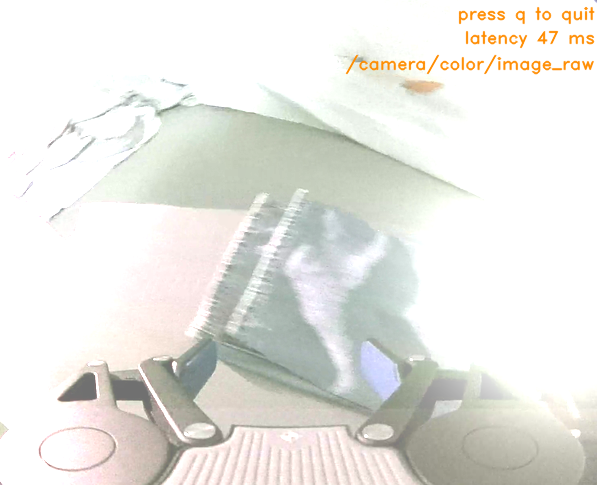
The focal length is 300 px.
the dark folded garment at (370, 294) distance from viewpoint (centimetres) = 30.1
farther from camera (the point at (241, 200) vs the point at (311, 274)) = point at (241, 200)
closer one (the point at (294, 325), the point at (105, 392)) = point at (105, 392)
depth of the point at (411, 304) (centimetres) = 31.5
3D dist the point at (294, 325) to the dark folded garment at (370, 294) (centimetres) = 8.5
